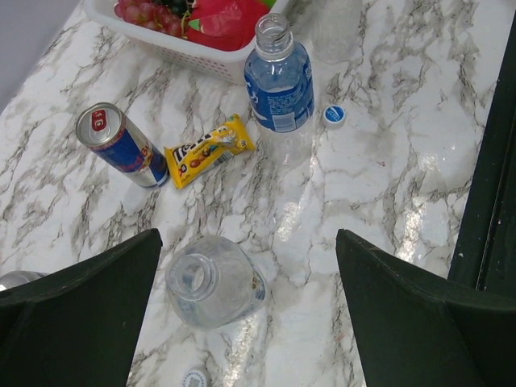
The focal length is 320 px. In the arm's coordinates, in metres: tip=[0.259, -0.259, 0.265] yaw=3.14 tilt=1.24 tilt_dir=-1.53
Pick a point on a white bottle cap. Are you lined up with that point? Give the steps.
White bottle cap: at (334, 114)
Going straight down, the gripper lands at: (281, 286)
Gap right in the image ≈ 0.079 m
Gap up in the image ≈ 0.220 m
Image right, in the arm's axes = (cos(yaw), sin(yaw)) = (cos(3.14), sin(3.14)) = (-1.000, 0.002)
Image up, in the arm's axes = (-sin(yaw), cos(yaw)) = (-0.002, -1.000)
Move = gap right × image right + gap up × image up = 0.079 × (-1.000, 0.002) + 0.220 × (-0.002, -1.000) = (-0.079, -0.220) m
Target = tip + move = (0.259, -0.259) + (-0.079, -0.220) = (0.180, -0.479) m
Length of the move = √((-0.079)² + (-0.220)²) = 0.234 m
Lined up (within 0.02 m)? 0.234 ≥ 0.02, so no
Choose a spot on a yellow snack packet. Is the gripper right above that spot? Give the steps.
Yellow snack packet: at (189, 160)
Going straight down, the gripper lands at: (281, 286)
Gap right in the image ≈ -0.115 m
Gap up in the image ≈ 0.158 m
Image right, in the arm's axes = (cos(yaw), sin(yaw)) = (cos(3.14), sin(3.14)) = (-1.000, 0.002)
Image up, in the arm's axes = (-sin(yaw), cos(yaw)) = (-0.002, -1.000)
Move = gap right × image right + gap up × image up = -0.115 × (-1.000, 0.002) + 0.158 × (-0.002, -1.000) = (0.115, -0.158) m
Target = tip + move = (0.259, -0.259) + (0.115, -0.158) = (0.374, -0.417) m
Length of the move = √(0.115² + (-0.158)²) = 0.195 m
Lined up (within 0.02 m)? 0.195 ≥ 0.02, so no
